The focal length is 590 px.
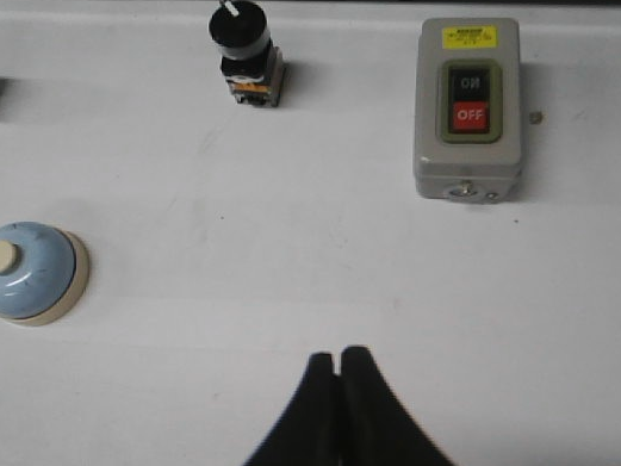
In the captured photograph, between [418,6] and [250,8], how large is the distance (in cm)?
13.5

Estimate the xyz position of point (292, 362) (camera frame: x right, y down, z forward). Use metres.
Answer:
(-0.010, 0.075, 0.340)

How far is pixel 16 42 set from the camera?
1.486 ft

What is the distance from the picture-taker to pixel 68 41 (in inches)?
17.61

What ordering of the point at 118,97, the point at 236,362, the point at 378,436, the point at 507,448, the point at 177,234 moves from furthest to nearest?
the point at 118,97 → the point at 177,234 → the point at 236,362 → the point at 507,448 → the point at 378,436

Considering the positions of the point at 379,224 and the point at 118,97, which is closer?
the point at 379,224

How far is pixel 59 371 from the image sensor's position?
35.6 cm

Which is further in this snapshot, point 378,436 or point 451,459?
point 451,459

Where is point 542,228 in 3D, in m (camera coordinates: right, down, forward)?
(0.139, -0.003, 0.347)

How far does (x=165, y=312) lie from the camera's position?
36.1cm

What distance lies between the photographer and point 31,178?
40.8 centimetres

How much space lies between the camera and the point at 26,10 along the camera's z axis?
46.3cm

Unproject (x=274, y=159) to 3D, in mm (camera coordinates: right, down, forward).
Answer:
(-24, -49, 390)

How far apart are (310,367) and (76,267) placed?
0.30 meters

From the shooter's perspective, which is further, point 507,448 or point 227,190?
point 227,190

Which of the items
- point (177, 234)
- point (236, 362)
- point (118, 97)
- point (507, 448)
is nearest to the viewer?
point (507, 448)

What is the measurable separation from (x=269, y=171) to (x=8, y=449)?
0.22 m

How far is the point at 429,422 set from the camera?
0.32 meters

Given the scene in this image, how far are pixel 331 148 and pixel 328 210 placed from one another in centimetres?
4.4

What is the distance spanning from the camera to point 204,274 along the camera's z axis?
36.7cm

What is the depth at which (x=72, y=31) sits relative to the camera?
45.0cm

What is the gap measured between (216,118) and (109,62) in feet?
0.32

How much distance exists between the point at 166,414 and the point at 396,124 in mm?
228
